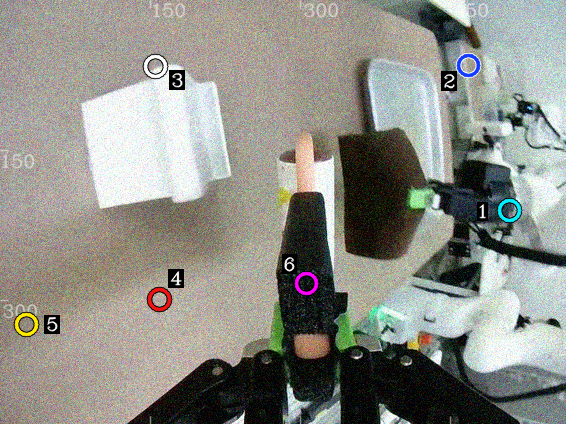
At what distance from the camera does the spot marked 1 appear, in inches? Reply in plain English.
15.1 inches from the camera.
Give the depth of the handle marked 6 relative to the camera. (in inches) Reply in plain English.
Close to 4.3 inches.
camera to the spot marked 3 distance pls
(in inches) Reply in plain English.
It's roughly 11.5 inches from the lens.
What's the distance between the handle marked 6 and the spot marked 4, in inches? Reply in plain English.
Looks like 10.6 inches.
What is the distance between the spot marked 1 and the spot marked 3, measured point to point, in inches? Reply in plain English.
About 19.4 inches apart.
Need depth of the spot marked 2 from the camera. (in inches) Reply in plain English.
55.6 inches, roughly.
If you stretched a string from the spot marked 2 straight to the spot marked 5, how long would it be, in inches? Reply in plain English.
It comes to 77.3 inches.
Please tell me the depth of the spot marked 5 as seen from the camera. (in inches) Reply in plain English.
It's 9.0 inches away.
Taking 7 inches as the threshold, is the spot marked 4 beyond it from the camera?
Yes.
